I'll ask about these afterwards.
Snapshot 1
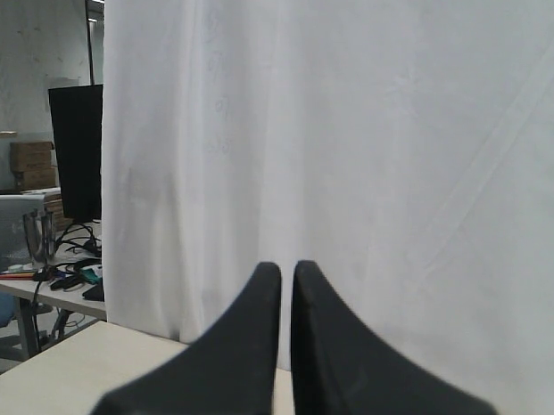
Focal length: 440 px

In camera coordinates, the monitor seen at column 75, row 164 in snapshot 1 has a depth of 136.9 centimetres.
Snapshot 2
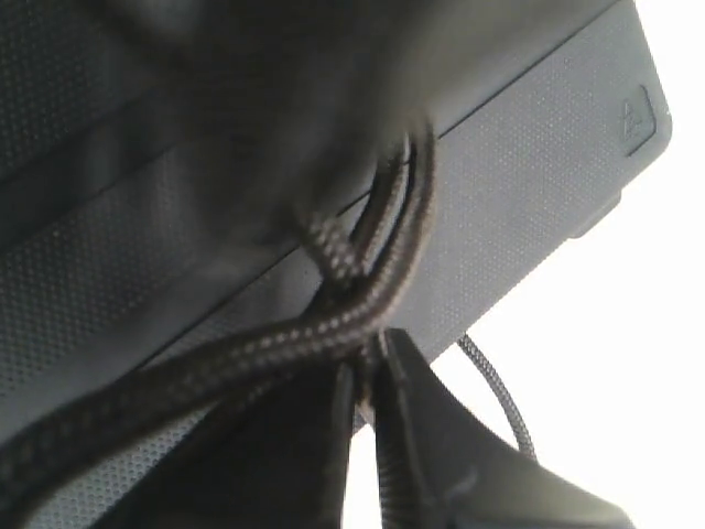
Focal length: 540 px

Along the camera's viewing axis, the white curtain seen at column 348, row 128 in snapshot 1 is 67.4 centimetres out.
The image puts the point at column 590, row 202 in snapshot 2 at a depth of 18.1 centimetres.
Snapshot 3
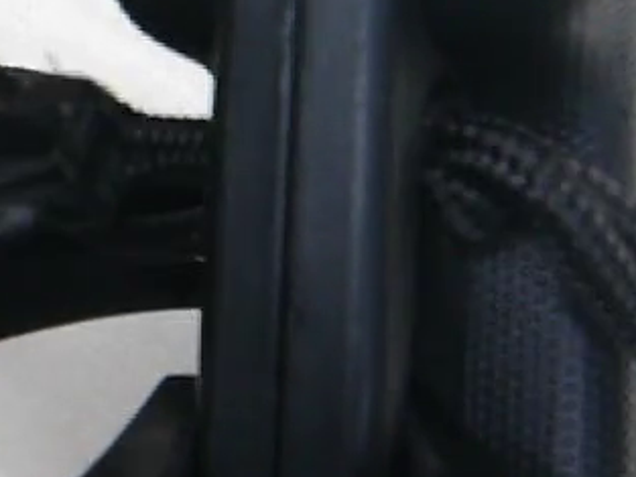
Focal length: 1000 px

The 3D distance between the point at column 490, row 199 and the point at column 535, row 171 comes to 0.6 centimetres.
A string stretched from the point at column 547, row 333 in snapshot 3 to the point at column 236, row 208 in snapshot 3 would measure 3.9 centimetres.
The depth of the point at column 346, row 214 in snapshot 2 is 12.5 centimetres.
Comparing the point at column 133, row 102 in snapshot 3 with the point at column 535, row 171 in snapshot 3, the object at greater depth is the point at column 133, row 102 in snapshot 3.
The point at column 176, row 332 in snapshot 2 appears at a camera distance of 12.7 centimetres.
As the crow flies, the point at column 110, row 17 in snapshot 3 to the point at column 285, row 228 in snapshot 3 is 23.6 centimetres.
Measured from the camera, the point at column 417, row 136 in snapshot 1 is 63.0 centimetres away.
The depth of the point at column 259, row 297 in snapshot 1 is 9.4 centimetres.
